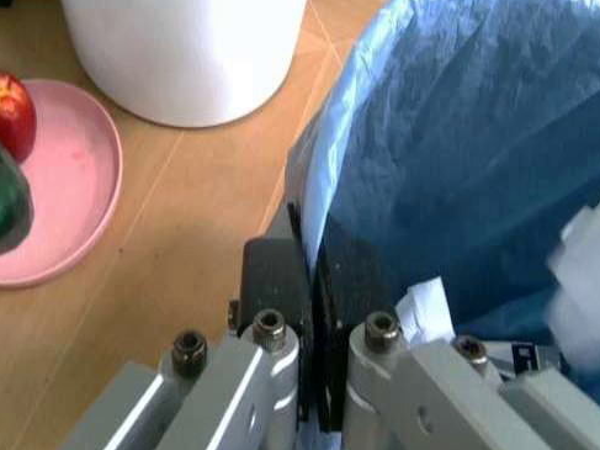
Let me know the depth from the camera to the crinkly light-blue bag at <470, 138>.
20.4 cm
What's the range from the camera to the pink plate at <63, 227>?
43.7 cm
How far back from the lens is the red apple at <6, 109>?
39.9 cm
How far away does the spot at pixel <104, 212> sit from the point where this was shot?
44.7 cm
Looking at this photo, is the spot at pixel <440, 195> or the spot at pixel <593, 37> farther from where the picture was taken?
the spot at pixel <440, 195>
